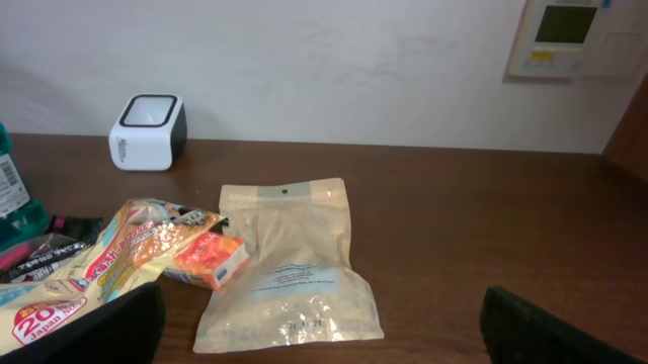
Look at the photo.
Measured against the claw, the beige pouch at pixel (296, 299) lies left.
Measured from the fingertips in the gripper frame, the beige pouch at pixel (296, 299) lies 0.8 inches to the left, 5.0 inches down and 5.1 inches forward.
